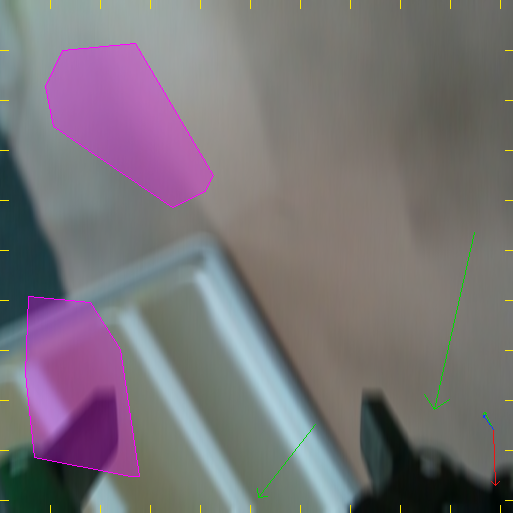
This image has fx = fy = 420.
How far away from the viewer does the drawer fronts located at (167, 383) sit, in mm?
The drawer fronts located at (167, 383) sits about 279mm away.
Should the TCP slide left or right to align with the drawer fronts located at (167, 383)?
Looks like left.
